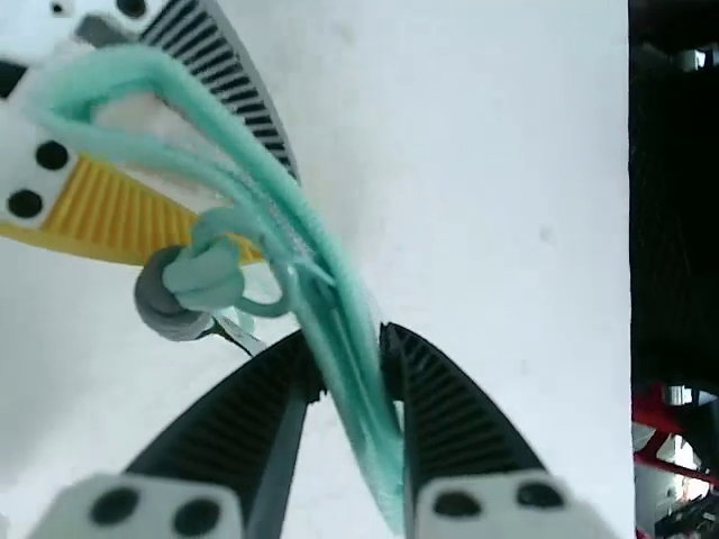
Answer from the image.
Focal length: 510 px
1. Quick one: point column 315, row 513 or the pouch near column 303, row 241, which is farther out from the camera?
Point column 315, row 513
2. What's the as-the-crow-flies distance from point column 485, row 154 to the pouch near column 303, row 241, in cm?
25.5 centimetres
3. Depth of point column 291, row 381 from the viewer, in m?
0.109 metres
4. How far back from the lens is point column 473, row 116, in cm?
33.8 centimetres
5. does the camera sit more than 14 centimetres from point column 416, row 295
Yes
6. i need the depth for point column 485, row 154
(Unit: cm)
34.6 centimetres
